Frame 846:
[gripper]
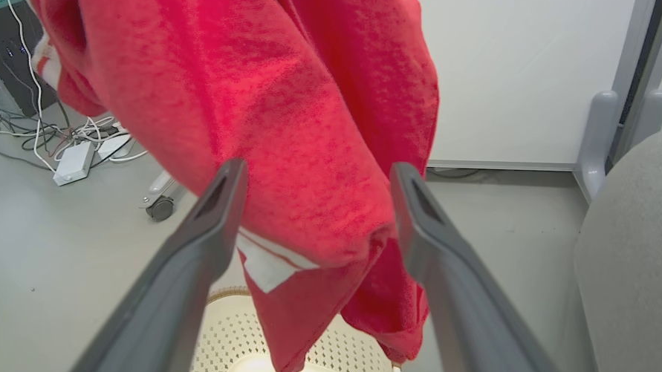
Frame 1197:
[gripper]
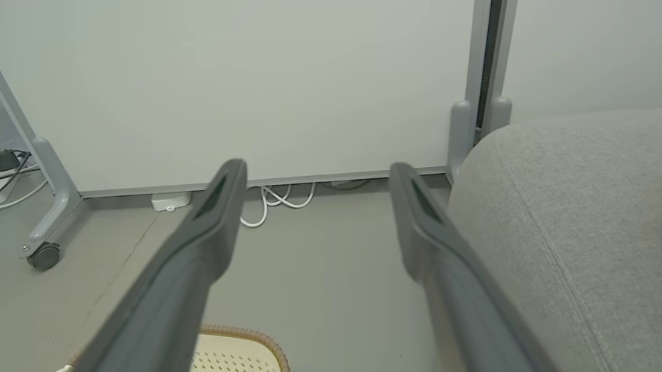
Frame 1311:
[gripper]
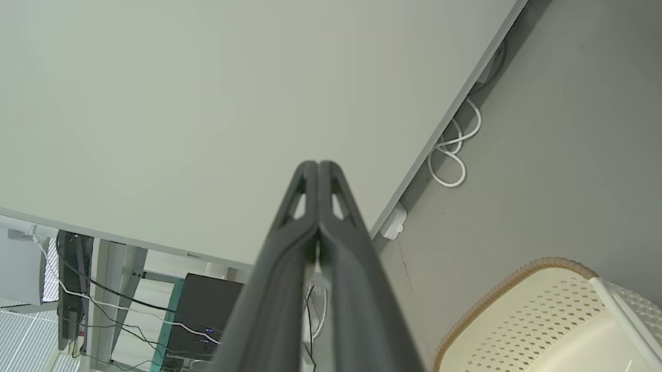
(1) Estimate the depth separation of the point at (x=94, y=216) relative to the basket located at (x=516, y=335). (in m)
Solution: 0.346 m.
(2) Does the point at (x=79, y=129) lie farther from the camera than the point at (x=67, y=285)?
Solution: Nope.
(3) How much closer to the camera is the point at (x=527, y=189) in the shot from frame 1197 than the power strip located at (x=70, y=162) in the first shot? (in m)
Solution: 0.802 m.
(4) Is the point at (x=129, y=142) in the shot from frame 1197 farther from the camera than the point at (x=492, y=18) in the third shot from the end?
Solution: Yep.
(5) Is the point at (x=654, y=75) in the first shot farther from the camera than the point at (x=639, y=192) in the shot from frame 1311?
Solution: Yep.
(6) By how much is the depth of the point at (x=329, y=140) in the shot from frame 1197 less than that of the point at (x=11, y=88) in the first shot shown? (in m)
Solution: 0.650 m.
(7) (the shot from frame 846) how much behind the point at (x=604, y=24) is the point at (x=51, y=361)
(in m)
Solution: 0.091 m.
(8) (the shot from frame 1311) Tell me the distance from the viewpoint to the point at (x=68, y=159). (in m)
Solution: 0.756 m.
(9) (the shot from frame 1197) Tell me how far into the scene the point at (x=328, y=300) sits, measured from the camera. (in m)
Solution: 0.689 m.
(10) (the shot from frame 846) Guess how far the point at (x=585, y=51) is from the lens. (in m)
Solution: 0.597 m.
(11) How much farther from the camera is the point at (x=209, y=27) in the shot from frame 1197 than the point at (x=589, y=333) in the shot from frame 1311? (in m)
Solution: 0.168 m.
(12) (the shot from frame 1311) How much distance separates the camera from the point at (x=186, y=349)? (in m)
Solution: 1.768 m.
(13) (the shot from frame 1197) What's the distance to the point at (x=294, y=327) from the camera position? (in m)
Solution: 0.654 m.
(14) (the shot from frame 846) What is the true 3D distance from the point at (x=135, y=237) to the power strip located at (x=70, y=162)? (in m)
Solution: 0.526 m.
